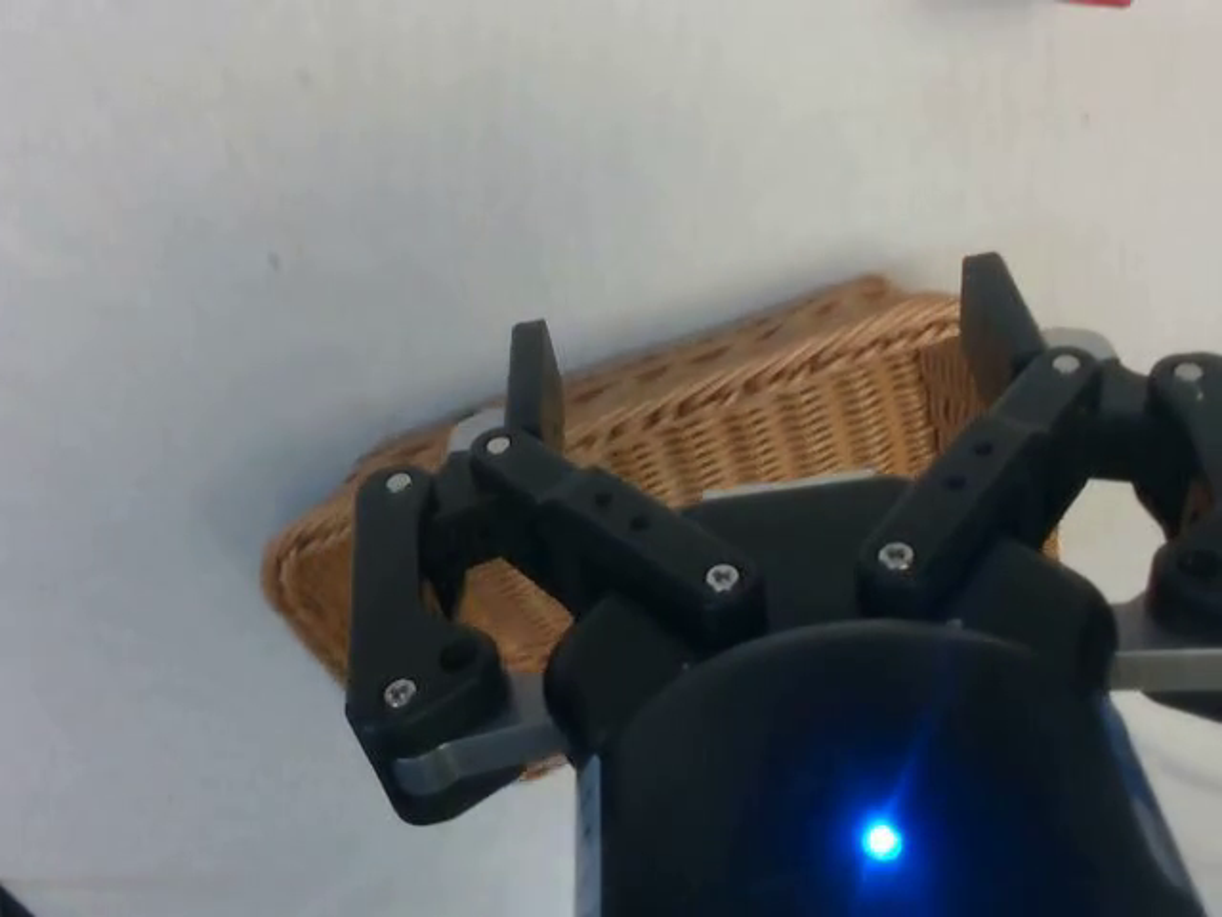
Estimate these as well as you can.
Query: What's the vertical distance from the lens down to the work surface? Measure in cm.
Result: approx. 39.3 cm
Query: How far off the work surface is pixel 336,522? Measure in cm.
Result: approx. 6.7 cm
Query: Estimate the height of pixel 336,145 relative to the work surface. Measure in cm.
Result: approx. 0.0 cm
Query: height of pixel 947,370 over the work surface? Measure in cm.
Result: approx. 2.6 cm
